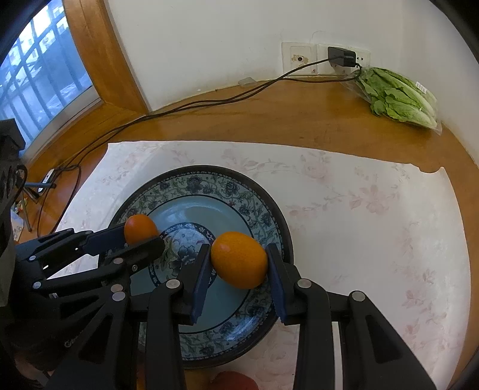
Question: what depth is the wall socket seen at 296,54 at
Tell me briefly.
Answer: Close to 0.310 m.

Question: Looking at the orange seen at 238,257, how wide is it? Tell me briefly.
Answer: Around 0.037 m, I'd say.

Question: Depth to the blue patterned plate, please. Tell me briefly.
Answer: I'd say 0.172 m.

Question: Please tell me the depth of the orange seen at 238,257 as seen from the camera. Tell me briefly.
Answer: Roughly 0.099 m from the viewpoint.

